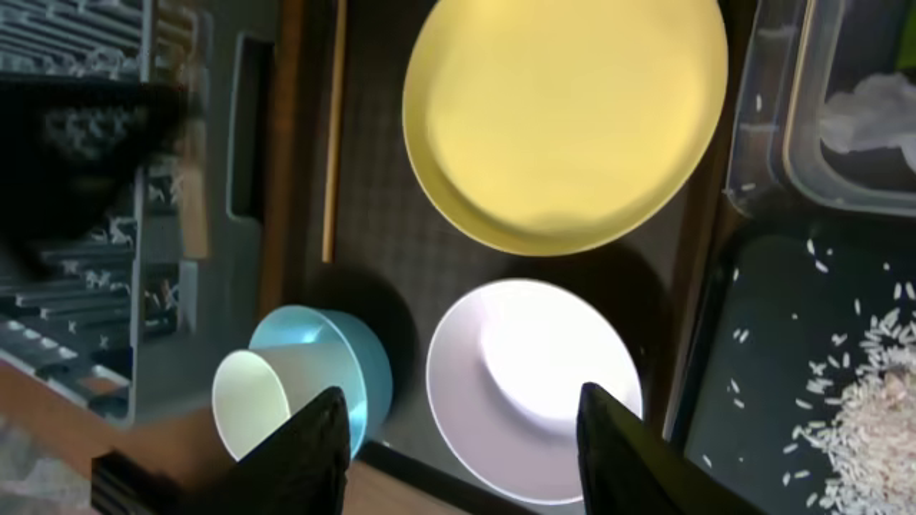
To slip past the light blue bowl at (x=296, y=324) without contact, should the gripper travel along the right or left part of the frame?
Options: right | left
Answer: right
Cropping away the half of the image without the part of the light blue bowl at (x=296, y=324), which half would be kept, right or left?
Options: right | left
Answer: left
